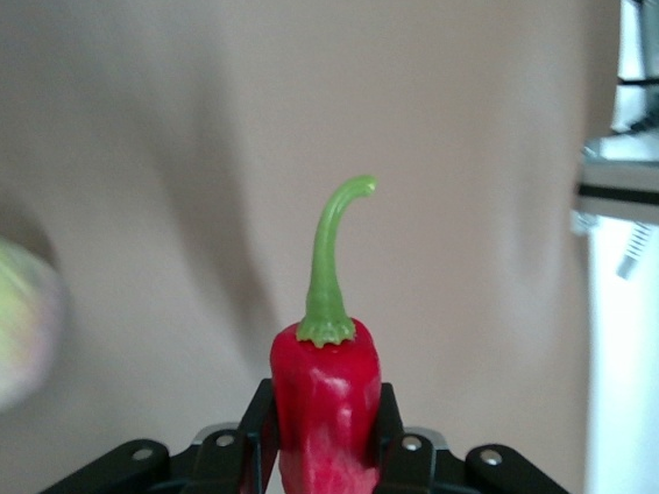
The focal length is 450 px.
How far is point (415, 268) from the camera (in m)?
0.32
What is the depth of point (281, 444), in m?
0.14
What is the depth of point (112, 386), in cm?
24.8
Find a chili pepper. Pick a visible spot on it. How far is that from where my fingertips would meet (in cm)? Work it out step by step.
Where the fingertips would meet: pixel (326, 425), depth ≈ 16.4 cm
Chili pepper: pixel (324, 360), depth ≈ 12.8 cm
Ahead = object depth - fingertip depth = 12.8 - 16.4 = -3.6 cm
Right of the fingertips ≈ 0.2 cm
Down from the fingertips ≈ -3.2 cm
Straight-line distance = sqrt(ahead^2 + right^2 + down^2) = sqrt((-3.6)^2 + 0.2^2 + (-3.2)^2) = 4.8 cm
